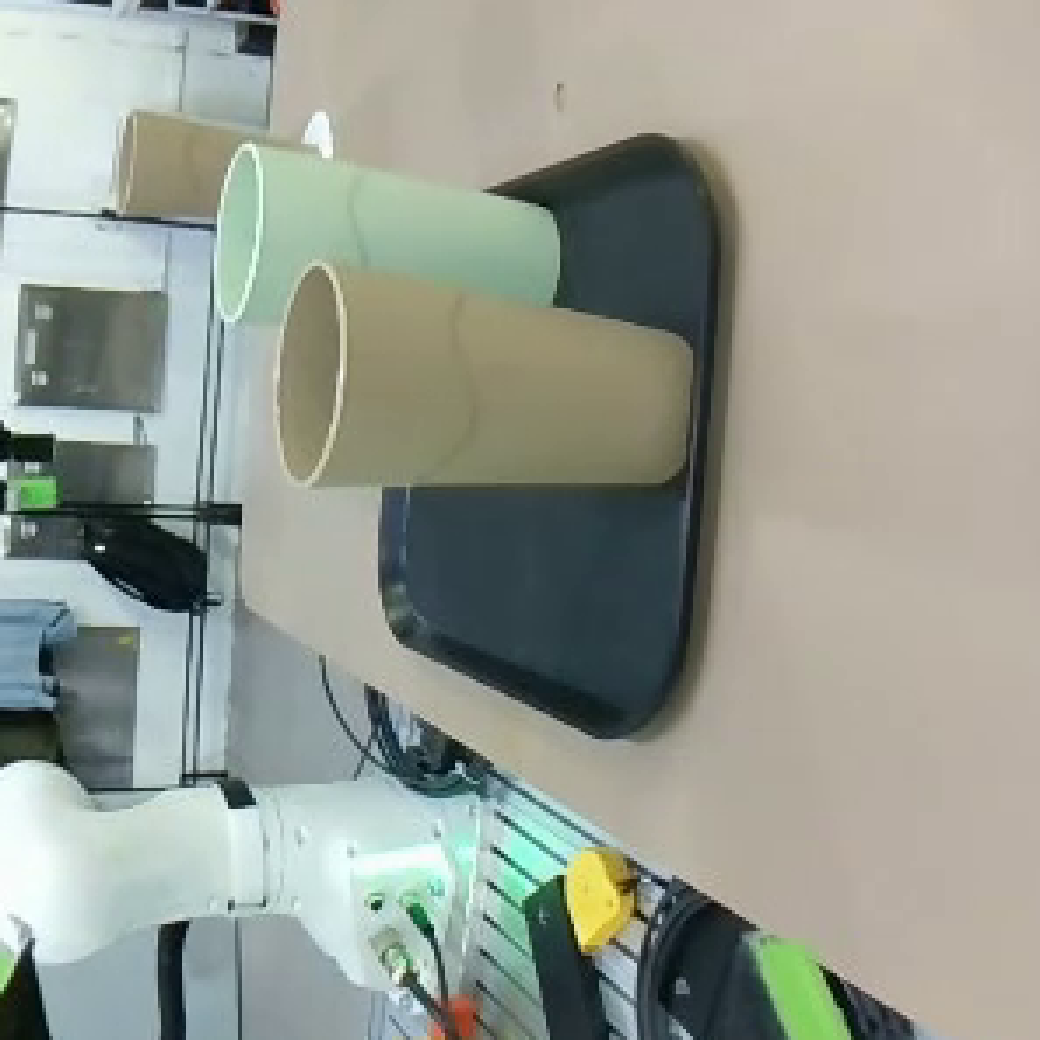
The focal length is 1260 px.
**How long is the tan cup at (x=414, y=379) in actual size?**
0.167 m

**How wide is the tan cup at (x=414, y=379) from the gripper's point of view?**
0.072 m

**At what distance from the camera does the tan cup at (x=414, y=379) appear?**
0.440 m

